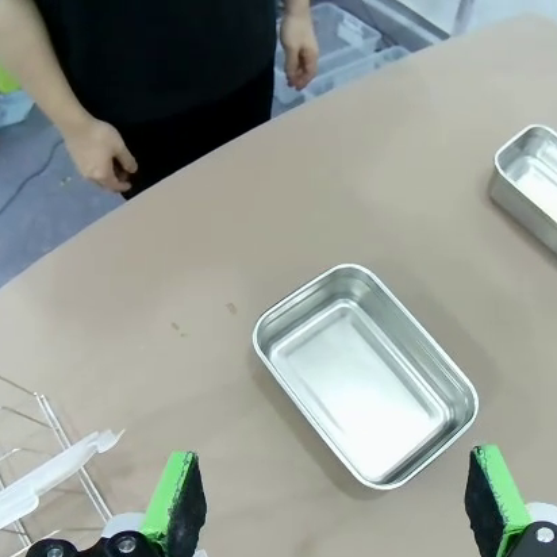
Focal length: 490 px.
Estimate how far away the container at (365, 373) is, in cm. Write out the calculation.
Physical size: about 12.9 cm
Edges: (308, 420), (420, 326)
Size in pixels = sqrt((420 - 308)^2 + (420 - 326)^2) = 146 px
Distance = focal length * physical size / size in pixels = 490 * 12.9 / 146 = 43.3 cm
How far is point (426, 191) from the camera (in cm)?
54.8
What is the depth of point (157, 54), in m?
0.539
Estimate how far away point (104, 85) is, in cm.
55.6
